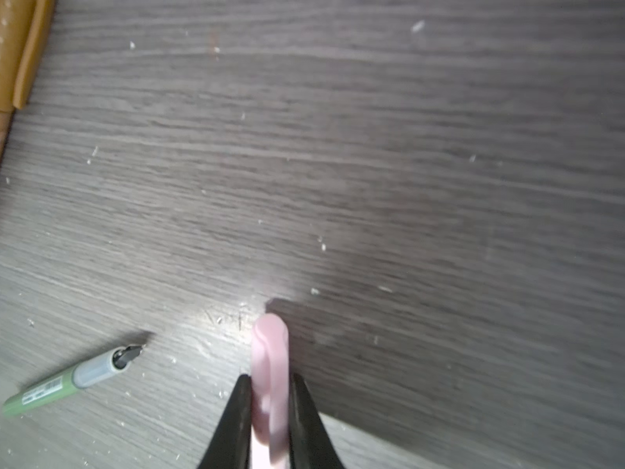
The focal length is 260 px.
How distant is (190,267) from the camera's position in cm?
9.4

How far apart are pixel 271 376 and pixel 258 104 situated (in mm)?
79

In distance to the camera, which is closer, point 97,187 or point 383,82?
point 383,82

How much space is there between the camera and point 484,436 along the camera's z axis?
0.09 metres

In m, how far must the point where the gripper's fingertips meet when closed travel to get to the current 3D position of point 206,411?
0.04

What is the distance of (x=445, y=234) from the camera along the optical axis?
0.08 meters

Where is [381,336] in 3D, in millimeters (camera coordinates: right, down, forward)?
(21, 30, 86)

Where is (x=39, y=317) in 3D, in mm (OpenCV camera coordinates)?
(-144, 41, 117)

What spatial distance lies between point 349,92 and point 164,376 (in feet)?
0.41

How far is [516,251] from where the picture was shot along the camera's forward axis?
0.08 meters

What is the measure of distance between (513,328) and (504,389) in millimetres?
17

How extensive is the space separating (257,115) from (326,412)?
98 mm

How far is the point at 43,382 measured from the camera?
0.11 m

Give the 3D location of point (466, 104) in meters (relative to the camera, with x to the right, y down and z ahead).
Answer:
(0.037, -0.030, 0.072)

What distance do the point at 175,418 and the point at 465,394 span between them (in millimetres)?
115

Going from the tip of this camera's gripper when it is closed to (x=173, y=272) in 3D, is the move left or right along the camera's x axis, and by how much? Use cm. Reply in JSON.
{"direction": "left", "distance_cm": 3.9}

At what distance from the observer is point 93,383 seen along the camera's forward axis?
0.11m

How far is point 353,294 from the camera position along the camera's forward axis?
0.09 m

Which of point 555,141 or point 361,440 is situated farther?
point 361,440

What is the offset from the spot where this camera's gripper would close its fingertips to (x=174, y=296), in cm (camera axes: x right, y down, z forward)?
(-4.0, -2.8, 0.6)

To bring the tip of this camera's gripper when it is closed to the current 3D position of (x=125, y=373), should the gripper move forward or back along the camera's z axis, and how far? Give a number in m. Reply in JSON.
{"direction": "forward", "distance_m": 0.019}

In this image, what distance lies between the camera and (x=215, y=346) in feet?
0.33

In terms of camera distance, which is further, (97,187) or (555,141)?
(97,187)

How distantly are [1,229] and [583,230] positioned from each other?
226mm

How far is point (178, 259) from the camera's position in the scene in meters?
0.10
